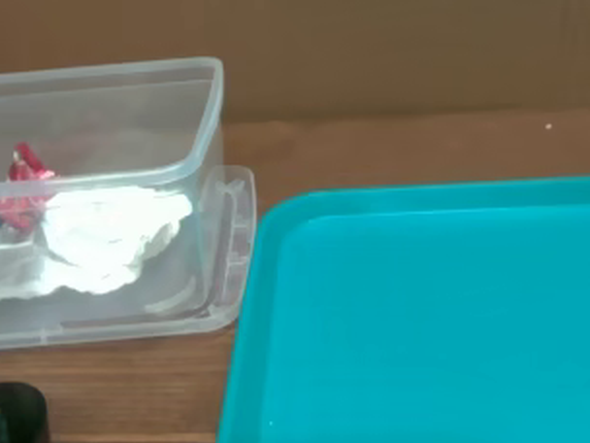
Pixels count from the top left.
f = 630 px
**Find the depth of the surface at <292, 51>. I need it in cm. Roughly is fine. Just the number.**
58

**I want the one farther from the camera, the surface at <476, 30> or the surface at <526, 222>.**
surface at <476, 30>

**Compare the depth of the surface at <202, 403> and the surface at <557, 8>. Which is farther?**
surface at <557, 8>

**Quick one: depth of the surface at <445, 123> (cm)? Roughly is fine. Just the number.**
58

